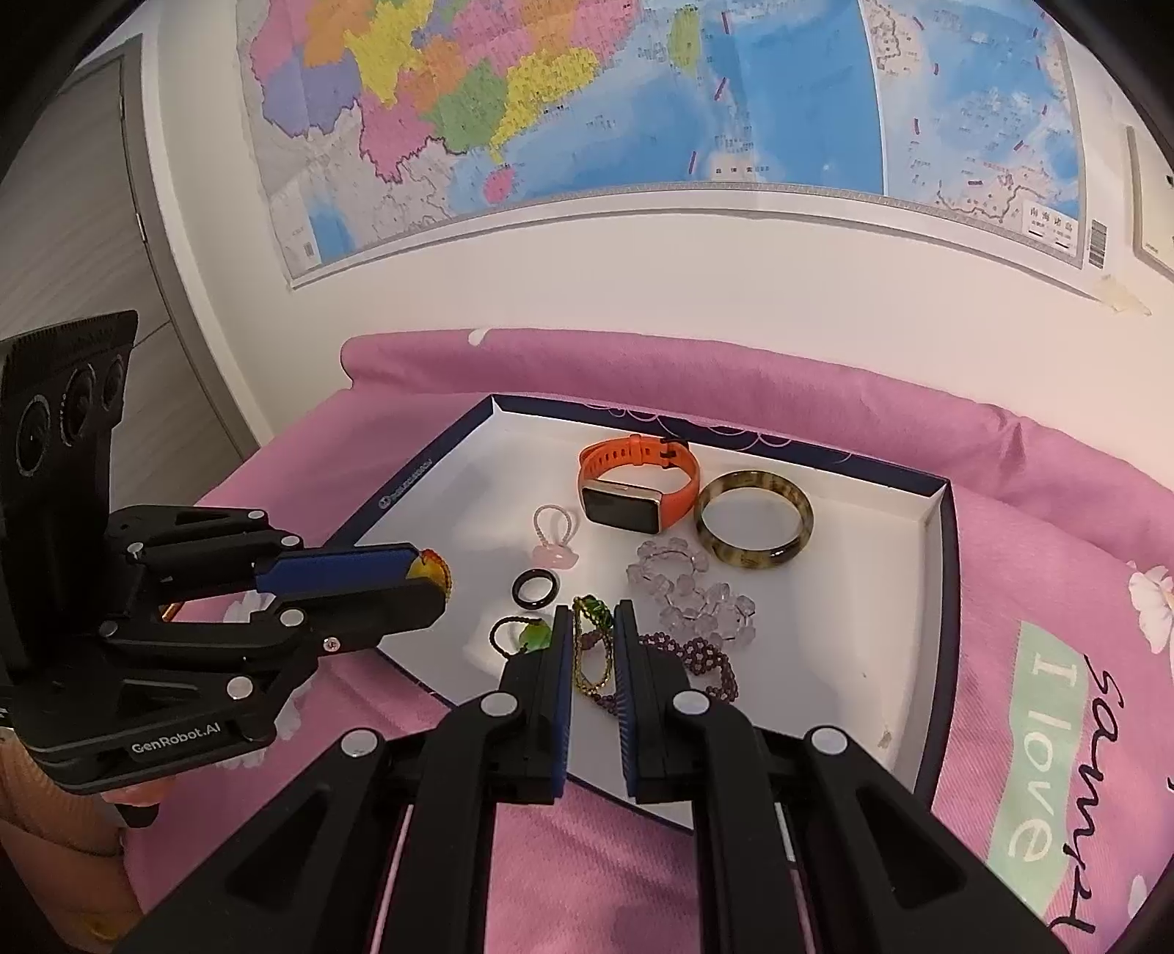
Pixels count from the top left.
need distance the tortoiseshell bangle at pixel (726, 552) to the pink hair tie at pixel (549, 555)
87 millimeters
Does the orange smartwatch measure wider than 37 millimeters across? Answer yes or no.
yes
